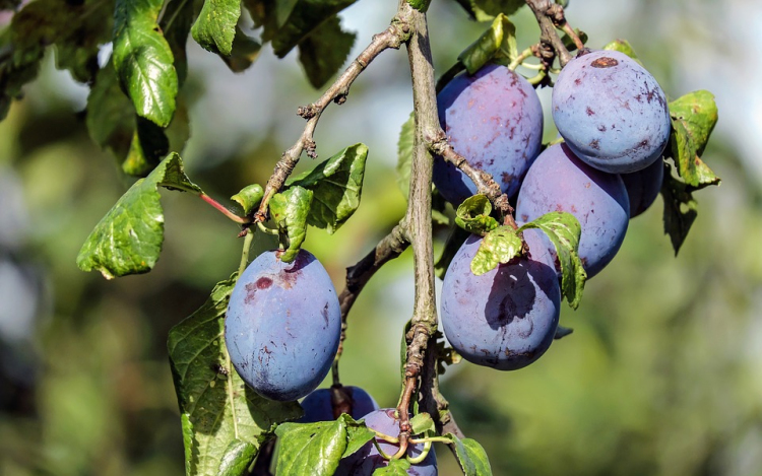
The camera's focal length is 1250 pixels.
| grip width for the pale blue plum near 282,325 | 36 mm |
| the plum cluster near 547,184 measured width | 74 mm |
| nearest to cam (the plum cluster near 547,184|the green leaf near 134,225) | the green leaf |
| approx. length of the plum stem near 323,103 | 80 mm |
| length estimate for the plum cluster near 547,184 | 116 mm |
